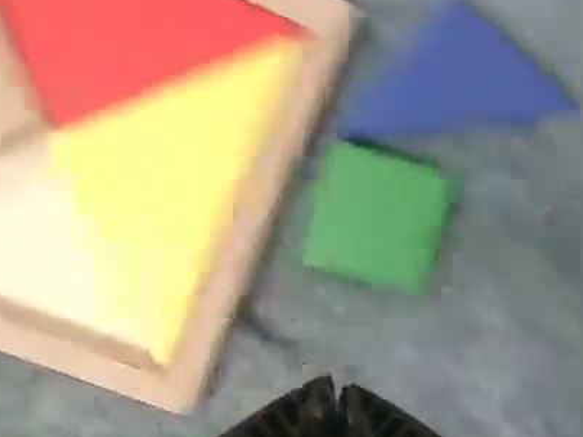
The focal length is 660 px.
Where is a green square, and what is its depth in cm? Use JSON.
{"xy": [378, 216], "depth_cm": 17.9}
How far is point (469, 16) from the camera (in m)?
0.170
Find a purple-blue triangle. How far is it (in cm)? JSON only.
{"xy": [456, 73], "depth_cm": 17.2}
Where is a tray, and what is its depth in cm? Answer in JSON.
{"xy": [213, 340], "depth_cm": 18.3}
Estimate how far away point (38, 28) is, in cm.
16.6
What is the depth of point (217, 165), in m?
0.174
